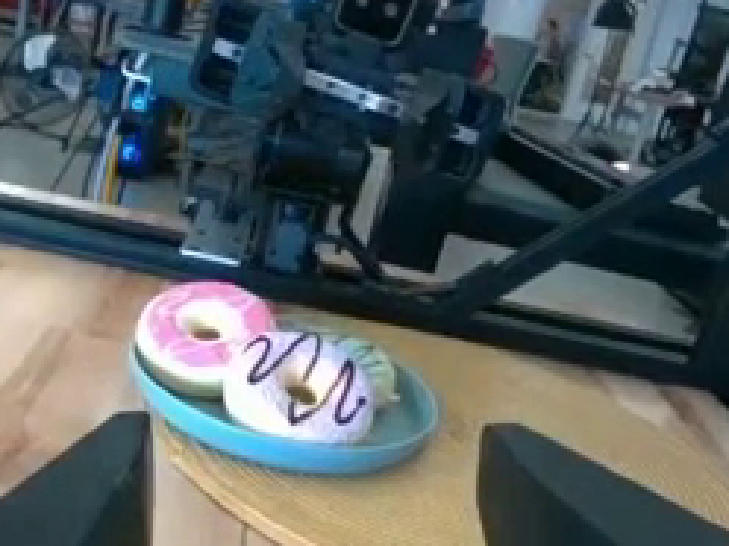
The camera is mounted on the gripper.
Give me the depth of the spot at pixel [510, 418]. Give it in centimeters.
52.6 cm

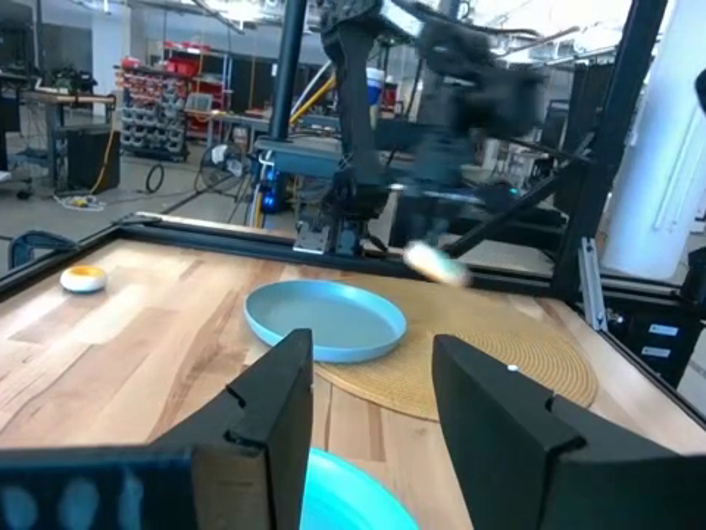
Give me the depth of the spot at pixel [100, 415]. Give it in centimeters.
31.9 cm

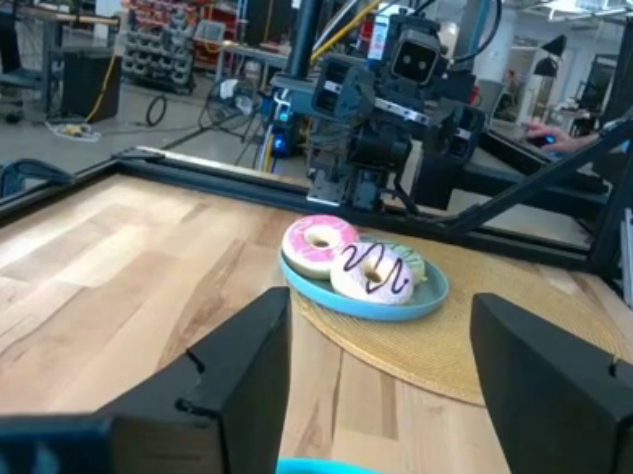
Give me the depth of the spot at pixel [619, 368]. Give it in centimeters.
7.2 cm

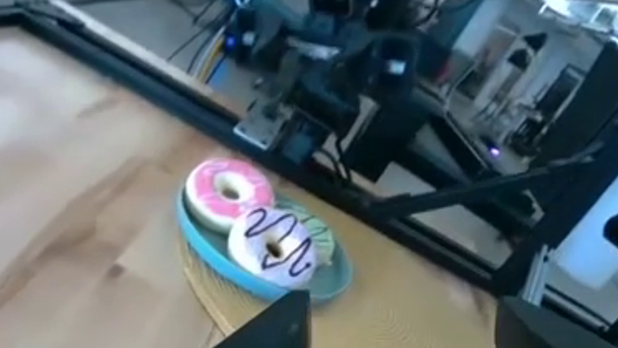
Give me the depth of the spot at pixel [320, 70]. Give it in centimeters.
54.6 cm

